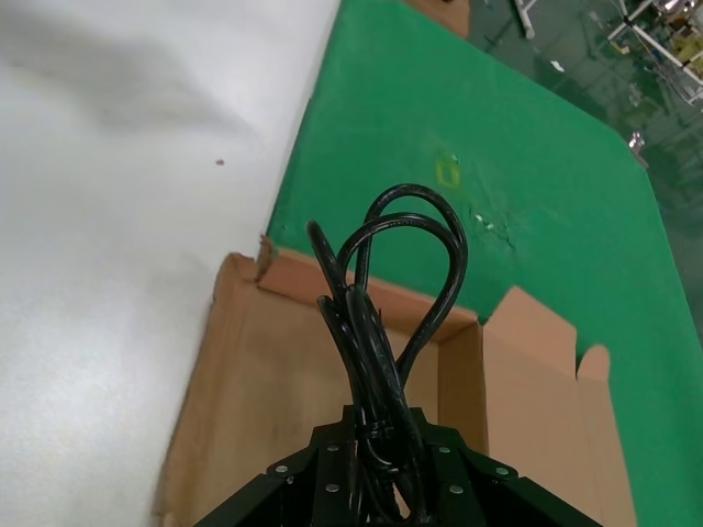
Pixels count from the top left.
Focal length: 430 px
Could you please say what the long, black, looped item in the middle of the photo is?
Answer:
A bundled black cable
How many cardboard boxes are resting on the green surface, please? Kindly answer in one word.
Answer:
One
Depth estimate for the spot at pixel (571, 381), please.
Answer:
About 433 millimeters from the camera.
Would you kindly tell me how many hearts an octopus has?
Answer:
An octopus has three hearts.
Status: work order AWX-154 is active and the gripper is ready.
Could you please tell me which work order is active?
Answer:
AWX-154
Depth of the box floor at pixel (259, 384) from the viewer?
Answer:
Maybe 299 millimeters.
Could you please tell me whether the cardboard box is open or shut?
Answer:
Open
